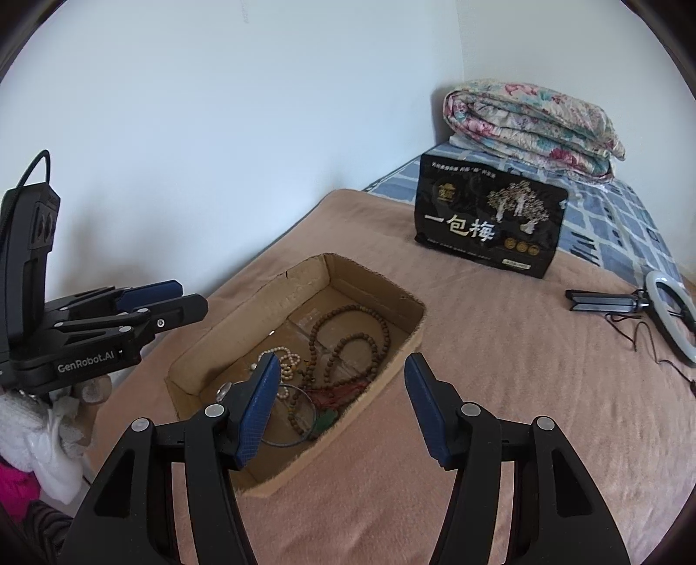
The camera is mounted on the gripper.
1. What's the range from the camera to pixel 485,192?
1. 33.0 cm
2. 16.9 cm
1. 33.0 cm
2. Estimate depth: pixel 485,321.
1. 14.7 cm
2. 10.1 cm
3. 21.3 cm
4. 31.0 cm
4. 31.0 cm
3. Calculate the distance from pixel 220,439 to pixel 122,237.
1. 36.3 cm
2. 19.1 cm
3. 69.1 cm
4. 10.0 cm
1. 36.3 cm
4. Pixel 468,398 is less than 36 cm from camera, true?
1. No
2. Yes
2. Yes
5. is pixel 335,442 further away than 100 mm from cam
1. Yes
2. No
1. Yes
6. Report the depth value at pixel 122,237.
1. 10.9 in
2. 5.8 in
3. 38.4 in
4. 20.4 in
1. 10.9 in
